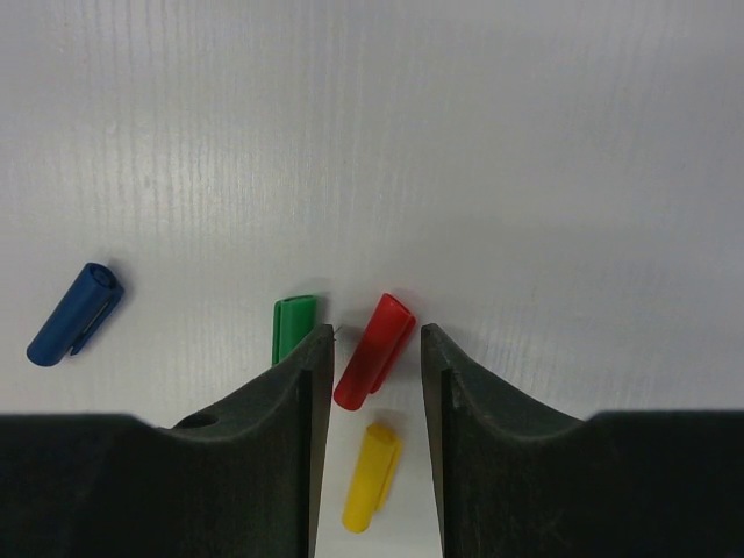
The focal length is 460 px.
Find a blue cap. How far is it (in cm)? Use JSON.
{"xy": [94, 295], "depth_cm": 15.0}
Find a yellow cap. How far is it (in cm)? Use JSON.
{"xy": [376, 464], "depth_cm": 16.1}
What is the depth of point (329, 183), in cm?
14.7
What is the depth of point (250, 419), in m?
0.075
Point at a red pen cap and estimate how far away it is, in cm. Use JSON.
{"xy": [388, 331], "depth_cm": 15.2}
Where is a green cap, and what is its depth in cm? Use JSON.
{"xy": [293, 313], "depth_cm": 14.8}
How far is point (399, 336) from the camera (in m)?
0.154
